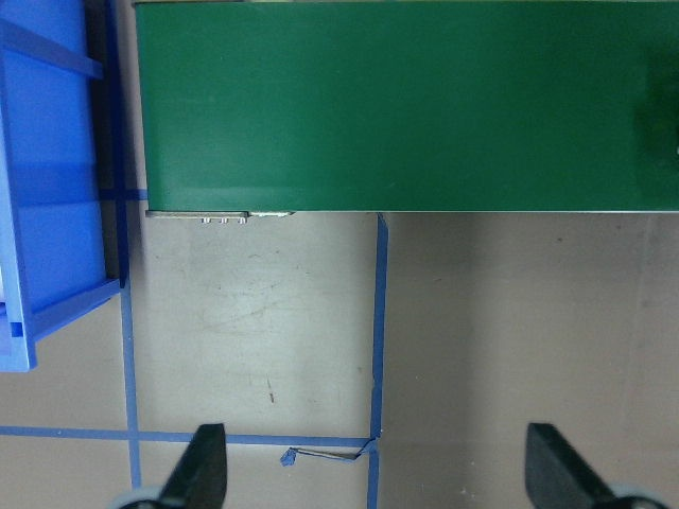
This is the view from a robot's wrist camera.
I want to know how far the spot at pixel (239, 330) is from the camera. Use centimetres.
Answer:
It's about 46.8 cm away.
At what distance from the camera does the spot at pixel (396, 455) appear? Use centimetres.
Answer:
The camera is 48.6 cm from the spot at pixel (396, 455).
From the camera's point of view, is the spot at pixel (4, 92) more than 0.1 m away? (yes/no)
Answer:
yes
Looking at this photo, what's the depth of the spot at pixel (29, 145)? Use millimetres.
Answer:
345 mm from the camera.
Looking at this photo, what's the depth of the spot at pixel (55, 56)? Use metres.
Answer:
Approximately 0.360 m.
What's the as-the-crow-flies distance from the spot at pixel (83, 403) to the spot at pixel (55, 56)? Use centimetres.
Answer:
About 32.0 cm apart.
